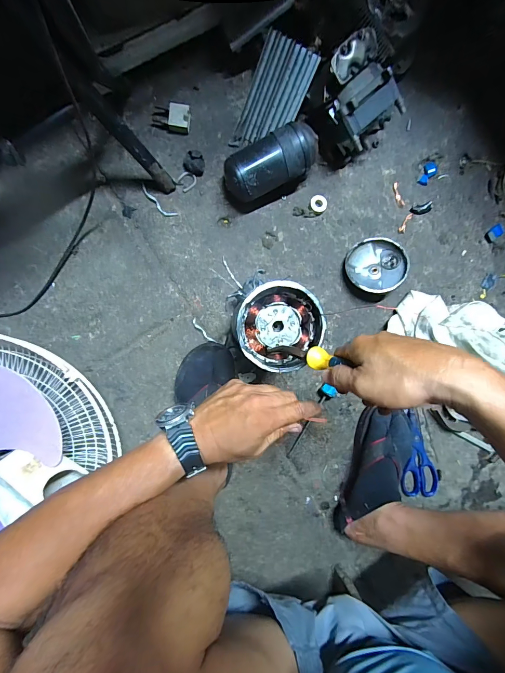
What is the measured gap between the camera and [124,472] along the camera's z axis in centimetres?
32.2

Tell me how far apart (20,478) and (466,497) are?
31.59 inches

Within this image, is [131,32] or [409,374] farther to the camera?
[131,32]

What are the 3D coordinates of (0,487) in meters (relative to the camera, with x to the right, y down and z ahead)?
(-0.369, 0.222, 0.472)

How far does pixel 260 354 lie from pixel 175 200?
0.349 metres

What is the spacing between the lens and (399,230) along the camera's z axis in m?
0.623

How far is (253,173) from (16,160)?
1.075ft

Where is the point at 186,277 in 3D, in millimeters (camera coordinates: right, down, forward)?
(-122, -110, 596)

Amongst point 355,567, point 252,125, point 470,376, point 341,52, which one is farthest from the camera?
point 355,567

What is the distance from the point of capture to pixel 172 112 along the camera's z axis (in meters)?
0.570

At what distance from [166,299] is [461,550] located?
1.938 feet

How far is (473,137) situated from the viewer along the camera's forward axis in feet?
2.066

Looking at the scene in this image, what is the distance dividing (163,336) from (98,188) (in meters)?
0.290

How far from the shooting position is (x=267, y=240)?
0.609 m

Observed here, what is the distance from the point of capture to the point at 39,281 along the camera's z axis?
59.0cm

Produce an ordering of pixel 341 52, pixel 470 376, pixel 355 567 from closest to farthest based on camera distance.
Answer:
pixel 470 376 → pixel 341 52 → pixel 355 567

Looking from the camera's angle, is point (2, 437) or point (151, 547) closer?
point (151, 547)

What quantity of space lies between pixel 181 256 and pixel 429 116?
1.806 feet

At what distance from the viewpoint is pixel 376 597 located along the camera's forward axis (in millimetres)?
699

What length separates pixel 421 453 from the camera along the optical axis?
0.632m

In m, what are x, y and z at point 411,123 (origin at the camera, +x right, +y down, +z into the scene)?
(0.308, -0.412, 0.624)

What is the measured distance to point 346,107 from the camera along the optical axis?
0.492 m

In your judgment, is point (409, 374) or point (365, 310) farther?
point (365, 310)
